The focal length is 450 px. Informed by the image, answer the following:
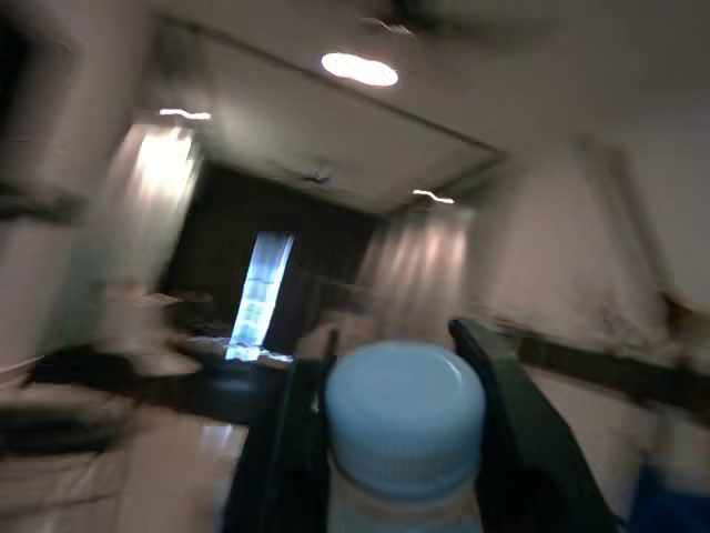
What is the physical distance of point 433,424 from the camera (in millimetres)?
71

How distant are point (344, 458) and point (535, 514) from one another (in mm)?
33

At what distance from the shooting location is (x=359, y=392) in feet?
0.251

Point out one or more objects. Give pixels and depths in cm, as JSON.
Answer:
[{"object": "bottle cap", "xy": [405, 405], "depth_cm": 7.3}]

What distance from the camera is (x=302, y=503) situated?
71 mm

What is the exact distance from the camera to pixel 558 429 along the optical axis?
0.244 feet

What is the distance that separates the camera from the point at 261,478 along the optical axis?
0.244ft

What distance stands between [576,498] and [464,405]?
0.023 metres

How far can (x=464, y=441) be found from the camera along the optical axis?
7.2cm

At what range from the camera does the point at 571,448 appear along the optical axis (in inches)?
2.96

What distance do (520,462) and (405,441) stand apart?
1.9cm

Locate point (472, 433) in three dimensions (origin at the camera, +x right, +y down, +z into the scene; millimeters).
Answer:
(19, 28, 73)

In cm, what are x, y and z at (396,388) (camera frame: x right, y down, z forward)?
(0.7, 2.2, 7.7)

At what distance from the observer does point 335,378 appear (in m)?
0.082

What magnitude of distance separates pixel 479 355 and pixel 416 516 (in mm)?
29
